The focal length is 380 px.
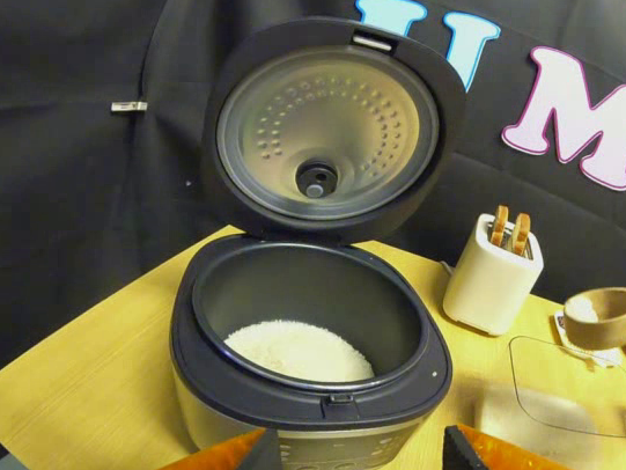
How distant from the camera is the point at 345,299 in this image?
396 mm

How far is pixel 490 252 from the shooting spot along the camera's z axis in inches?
20.15

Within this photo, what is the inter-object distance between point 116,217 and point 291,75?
80.6 cm

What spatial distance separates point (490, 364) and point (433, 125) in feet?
1.337

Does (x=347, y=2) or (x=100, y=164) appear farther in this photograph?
(x=100, y=164)

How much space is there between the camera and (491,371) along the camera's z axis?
1.524ft

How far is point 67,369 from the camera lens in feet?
1.059

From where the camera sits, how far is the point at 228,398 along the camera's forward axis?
0.670 ft

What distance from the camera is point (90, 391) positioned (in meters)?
0.307

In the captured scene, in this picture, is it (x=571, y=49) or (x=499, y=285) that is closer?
(x=499, y=285)

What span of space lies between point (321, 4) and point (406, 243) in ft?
2.275

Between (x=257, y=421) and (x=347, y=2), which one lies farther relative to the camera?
(x=347, y=2)

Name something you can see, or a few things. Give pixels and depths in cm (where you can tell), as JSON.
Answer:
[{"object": "wooden spoon", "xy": [602, 314]}, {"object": "rice cooker", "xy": [306, 384], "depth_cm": 21.7}, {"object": "clear rice container", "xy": [565, 397]}]

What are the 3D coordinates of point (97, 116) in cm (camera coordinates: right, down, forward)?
(-51.0, -32.2, 71.8)

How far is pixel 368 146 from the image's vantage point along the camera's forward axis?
13.51 inches

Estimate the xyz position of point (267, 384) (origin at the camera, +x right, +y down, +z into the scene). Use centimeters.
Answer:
(-3.2, 10.8, 21.9)

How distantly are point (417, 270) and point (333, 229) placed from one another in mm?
395

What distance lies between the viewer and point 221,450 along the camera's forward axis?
0.113m
